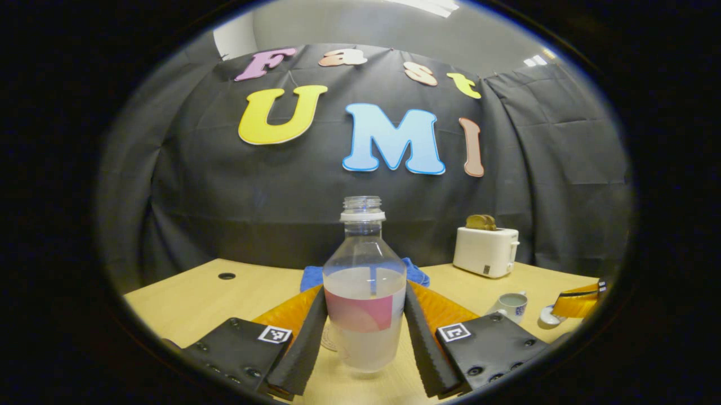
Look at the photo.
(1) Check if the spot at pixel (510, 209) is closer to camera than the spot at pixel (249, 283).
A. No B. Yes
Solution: A
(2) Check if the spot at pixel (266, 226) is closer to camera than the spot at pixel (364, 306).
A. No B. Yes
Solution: A
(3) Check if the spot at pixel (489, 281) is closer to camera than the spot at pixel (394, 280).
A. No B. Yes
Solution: A
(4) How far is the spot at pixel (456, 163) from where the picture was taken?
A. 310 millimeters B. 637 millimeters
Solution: B
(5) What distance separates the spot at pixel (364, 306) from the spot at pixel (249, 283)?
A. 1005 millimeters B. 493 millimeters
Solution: B
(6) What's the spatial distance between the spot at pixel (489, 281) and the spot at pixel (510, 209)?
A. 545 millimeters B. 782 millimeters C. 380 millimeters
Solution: A
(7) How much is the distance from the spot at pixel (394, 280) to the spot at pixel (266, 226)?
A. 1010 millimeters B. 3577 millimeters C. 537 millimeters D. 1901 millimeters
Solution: C
